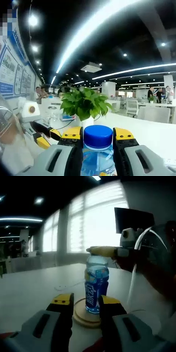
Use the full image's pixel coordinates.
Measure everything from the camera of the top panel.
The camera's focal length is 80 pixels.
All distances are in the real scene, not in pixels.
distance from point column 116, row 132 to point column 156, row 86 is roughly twenty feet
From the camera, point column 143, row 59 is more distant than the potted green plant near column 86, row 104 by seven feet.
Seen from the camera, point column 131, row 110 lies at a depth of eight feet.
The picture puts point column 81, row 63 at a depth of thirteen feet.
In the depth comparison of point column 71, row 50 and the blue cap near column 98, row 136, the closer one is the blue cap near column 98, row 136.
